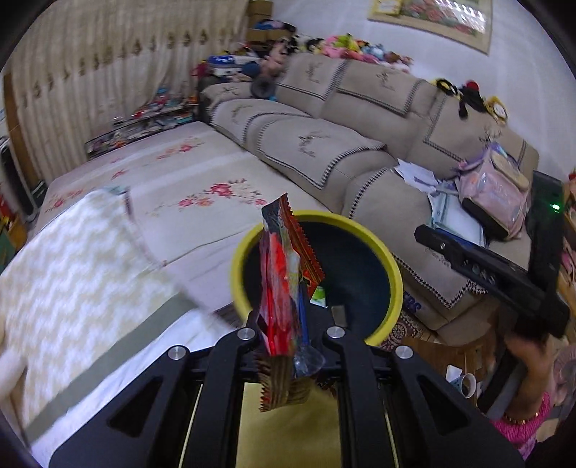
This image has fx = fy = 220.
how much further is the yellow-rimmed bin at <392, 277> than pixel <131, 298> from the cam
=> 11.0 centimeters
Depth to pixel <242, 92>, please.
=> 164.3 centimeters
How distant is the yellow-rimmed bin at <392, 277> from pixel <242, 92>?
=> 198.5 centimeters
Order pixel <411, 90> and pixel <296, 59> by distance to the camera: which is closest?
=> pixel <411, 90>
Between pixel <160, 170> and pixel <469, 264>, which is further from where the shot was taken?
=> pixel <160, 170>
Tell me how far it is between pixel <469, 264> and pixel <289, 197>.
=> 106.8 centimeters
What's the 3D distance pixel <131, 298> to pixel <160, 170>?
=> 139.5 centimeters
